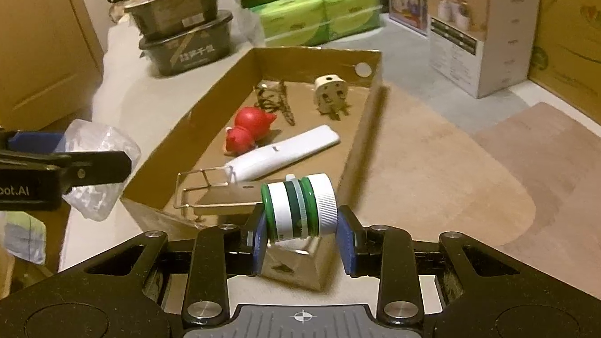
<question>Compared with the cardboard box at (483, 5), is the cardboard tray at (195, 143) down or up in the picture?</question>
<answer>Down.</answer>
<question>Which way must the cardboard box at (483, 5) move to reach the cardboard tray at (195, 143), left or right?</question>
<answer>Left.</answer>
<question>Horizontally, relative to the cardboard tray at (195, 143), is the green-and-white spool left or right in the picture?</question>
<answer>Right.</answer>
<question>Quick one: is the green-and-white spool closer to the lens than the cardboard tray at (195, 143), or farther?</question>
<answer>Closer.</answer>
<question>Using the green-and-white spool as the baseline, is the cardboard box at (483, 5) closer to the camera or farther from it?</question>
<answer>Farther.</answer>
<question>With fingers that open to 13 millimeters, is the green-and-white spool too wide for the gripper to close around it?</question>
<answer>Yes.</answer>
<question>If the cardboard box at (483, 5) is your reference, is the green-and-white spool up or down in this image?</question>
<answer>Down.</answer>
